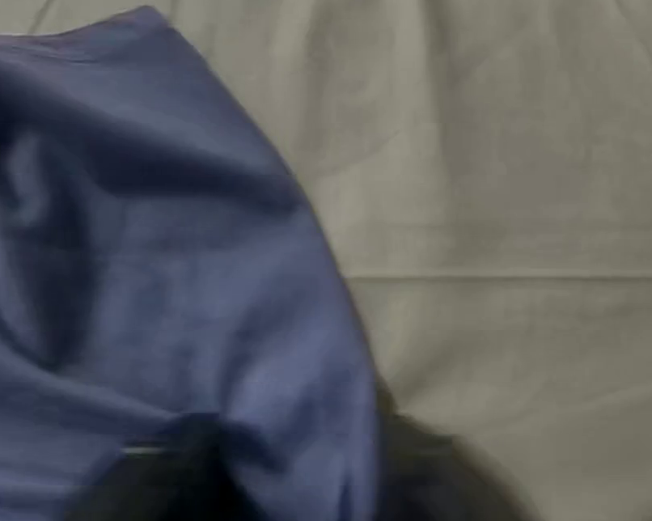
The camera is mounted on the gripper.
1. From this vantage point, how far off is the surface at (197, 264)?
11.8 cm.
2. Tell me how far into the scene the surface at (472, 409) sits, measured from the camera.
11.3 cm.
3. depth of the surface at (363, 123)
14.0 cm.
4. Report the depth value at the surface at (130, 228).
12.0 cm.
